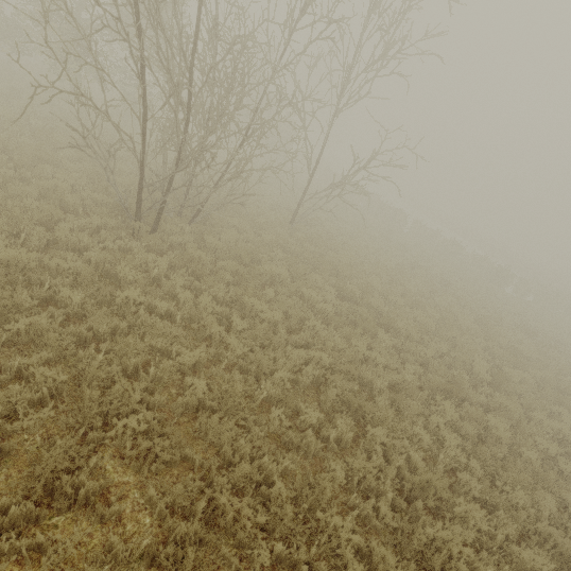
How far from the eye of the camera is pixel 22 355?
5350mm

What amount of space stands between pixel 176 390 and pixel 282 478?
2.25m

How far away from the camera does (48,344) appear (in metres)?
5.24

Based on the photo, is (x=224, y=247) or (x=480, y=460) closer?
(x=480, y=460)

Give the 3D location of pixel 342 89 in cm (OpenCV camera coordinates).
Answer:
(231, -798, 1332)

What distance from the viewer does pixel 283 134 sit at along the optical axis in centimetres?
3063

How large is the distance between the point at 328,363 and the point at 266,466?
335 cm

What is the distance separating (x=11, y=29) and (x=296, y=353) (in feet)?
76.5

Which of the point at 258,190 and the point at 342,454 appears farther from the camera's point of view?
the point at 258,190

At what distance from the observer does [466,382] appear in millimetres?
9749

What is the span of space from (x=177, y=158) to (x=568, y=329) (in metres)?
26.3

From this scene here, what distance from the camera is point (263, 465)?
5.17 metres

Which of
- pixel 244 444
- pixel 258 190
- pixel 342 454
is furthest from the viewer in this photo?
pixel 258 190

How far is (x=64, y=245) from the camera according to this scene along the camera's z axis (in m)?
7.73

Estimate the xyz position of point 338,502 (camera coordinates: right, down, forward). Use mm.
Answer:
(759, 3095, 5038)

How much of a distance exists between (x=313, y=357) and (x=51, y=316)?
5.29 m

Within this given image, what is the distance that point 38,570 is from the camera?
139 inches

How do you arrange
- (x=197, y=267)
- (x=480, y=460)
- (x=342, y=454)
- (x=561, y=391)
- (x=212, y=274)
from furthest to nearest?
(x=561, y=391)
(x=212, y=274)
(x=197, y=267)
(x=480, y=460)
(x=342, y=454)

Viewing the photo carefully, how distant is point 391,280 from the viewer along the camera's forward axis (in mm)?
15643

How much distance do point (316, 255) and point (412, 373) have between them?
21.7 ft

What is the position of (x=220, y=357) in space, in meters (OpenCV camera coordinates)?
(-1.32, 1.44, 7.04)

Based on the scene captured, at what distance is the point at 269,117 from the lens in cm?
3066

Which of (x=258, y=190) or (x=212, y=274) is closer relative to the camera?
(x=212, y=274)
